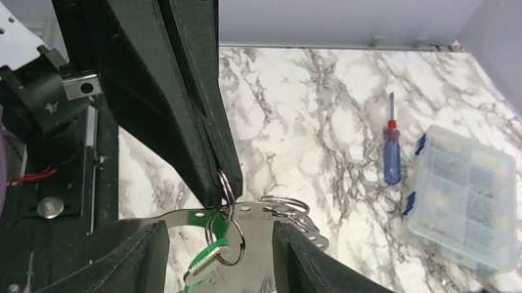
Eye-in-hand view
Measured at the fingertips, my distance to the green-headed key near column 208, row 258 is 1.7 centimeters.
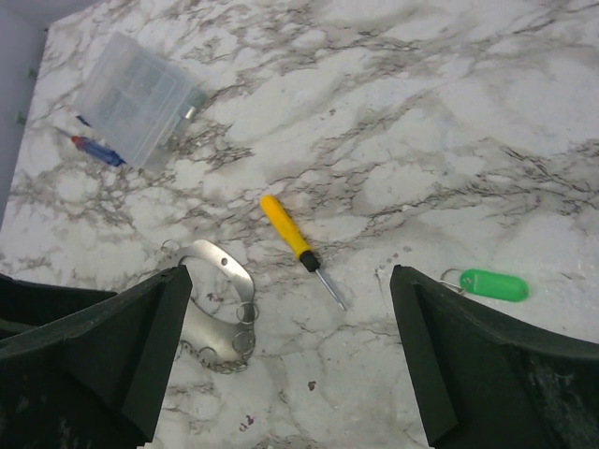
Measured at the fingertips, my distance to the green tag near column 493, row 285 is 20.4 centimeters.
